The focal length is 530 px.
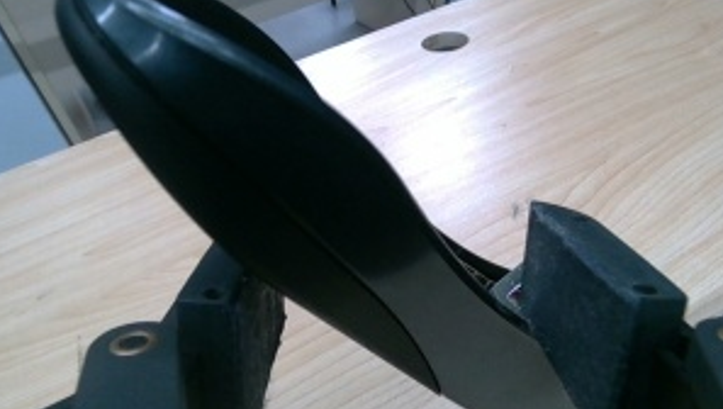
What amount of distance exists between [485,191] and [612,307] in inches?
11.72

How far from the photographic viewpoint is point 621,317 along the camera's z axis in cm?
7.4

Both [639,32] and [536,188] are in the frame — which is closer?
[536,188]

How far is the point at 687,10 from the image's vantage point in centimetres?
53.0

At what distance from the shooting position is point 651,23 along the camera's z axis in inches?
20.51

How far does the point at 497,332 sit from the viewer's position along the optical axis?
0.091 metres

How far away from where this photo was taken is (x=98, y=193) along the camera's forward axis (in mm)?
441

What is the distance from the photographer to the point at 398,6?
1.727m

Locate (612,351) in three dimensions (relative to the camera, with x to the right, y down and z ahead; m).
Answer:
(0.036, 0.021, 0.076)

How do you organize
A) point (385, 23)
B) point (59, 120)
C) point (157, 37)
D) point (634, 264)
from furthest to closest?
point (385, 23) > point (59, 120) > point (634, 264) > point (157, 37)

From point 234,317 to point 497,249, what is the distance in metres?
0.272

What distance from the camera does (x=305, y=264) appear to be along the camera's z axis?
0.072m

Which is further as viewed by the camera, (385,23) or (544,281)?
(385,23)

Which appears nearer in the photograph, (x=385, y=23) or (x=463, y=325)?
(x=463, y=325)

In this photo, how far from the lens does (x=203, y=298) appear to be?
7.3cm

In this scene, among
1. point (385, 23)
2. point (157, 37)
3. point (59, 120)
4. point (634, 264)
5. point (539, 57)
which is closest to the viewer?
point (157, 37)

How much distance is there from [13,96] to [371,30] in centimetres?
128.2

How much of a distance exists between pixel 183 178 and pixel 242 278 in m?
0.023

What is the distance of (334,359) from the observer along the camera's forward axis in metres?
0.281

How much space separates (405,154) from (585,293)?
0.338 meters

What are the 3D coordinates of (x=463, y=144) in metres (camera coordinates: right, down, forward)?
(0.079, -0.046, 0.414)

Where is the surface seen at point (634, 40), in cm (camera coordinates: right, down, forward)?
(25.5, -15.4, 50.1)

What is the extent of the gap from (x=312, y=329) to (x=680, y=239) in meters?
0.220
